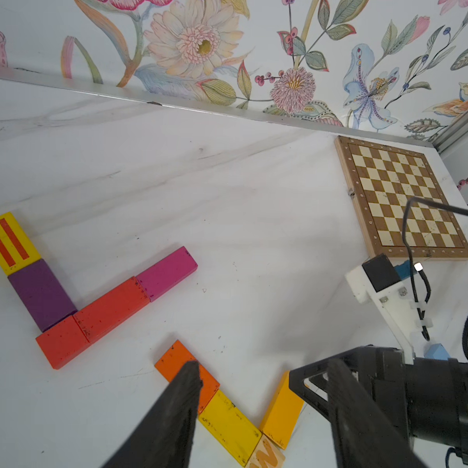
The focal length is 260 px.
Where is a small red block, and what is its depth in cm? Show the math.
Position in the image: (61, 343)
Endpoints: (53, 326), (73, 358)
Size in pixels = sqrt((73 - 53)**2 + (358 - 326)**2) = 38 px
True size ~ 3.2 cm
Distance from the camera = focal length * true size / size in pixels = 260 * 3.2 / 38 = 21.9 cm
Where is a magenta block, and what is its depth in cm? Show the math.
Position in the image: (166, 273)
Endpoints: (159, 261), (175, 285)
Size in pixels = sqrt((175 - 159)**2 + (285 - 261)**2) = 29 px
True size ~ 3.0 cm
Distance from the camera = focal length * true size / size in pixels = 260 * 3.0 / 29 = 26.9 cm
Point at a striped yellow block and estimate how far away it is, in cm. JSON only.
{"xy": [8, 242], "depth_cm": 24.7}
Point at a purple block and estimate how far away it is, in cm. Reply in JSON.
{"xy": [41, 293], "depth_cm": 23.9}
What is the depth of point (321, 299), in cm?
35.7
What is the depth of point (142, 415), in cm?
23.8
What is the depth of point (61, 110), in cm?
34.3
